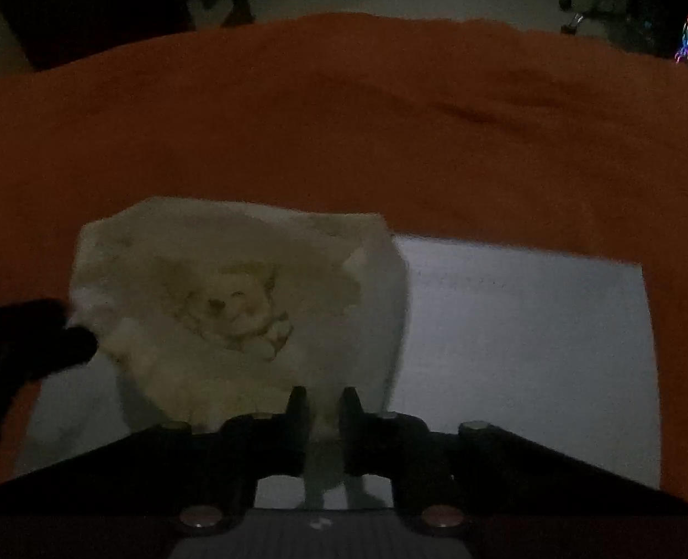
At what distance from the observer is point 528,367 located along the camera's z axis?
188 millimetres

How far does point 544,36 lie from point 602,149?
0.20 meters

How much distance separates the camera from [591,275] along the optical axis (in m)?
0.21

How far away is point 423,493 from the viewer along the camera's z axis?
62mm

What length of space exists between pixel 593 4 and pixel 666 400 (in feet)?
6.67

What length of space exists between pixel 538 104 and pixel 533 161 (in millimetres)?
79

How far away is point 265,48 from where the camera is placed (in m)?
0.45

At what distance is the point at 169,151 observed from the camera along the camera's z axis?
0.38 meters

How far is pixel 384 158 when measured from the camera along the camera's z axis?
1.033ft

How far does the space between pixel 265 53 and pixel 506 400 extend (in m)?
0.46

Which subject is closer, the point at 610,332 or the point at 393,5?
the point at 610,332

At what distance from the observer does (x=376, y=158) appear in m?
0.32

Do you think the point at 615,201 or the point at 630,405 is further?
the point at 615,201

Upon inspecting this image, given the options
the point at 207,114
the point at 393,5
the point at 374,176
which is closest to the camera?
the point at 374,176

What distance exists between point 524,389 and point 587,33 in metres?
1.69

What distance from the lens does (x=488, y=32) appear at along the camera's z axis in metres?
0.39

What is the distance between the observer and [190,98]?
0.42m

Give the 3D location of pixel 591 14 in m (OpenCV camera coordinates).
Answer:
(1.033, -1.121, 1.208)

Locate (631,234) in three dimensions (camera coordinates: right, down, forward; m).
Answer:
(0.209, -0.036, 0.244)

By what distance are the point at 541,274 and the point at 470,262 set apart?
0.04 meters

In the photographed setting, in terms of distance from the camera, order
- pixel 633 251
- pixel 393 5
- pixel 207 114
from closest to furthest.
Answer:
1. pixel 633 251
2. pixel 207 114
3. pixel 393 5

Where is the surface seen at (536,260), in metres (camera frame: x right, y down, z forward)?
(0.109, -0.012, 0.215)

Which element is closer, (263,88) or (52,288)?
(52,288)
